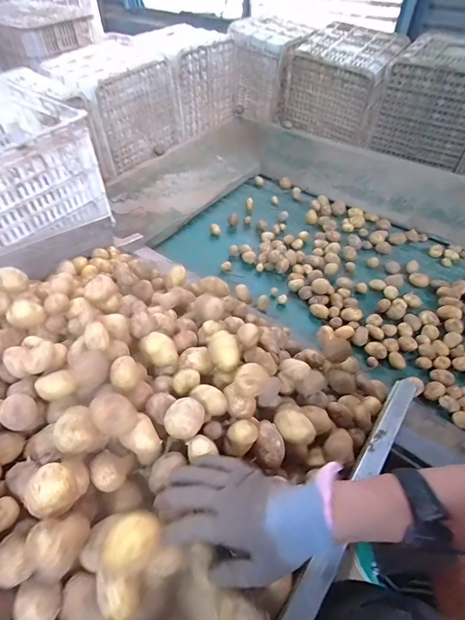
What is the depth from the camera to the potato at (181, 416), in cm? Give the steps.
Edge pixels: (184, 397), (184, 441)
Real size across the view ≈ 5.3 cm
Apparent size = 441 − 397 = 44 px
Focal length ≈ 350 px
Depth = focal length × real size / apparent size = 350 × 5.3 / 44 = 42.2 cm
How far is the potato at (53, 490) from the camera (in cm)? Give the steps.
Edge pixels: (50, 463), (50, 517)
Real size across the view ≈ 5.5 cm
Apparent size = 517 − 463 = 54 px
Depth = focal length × real size / apparent size = 350 × 5.5 / 54 = 35.6 cm
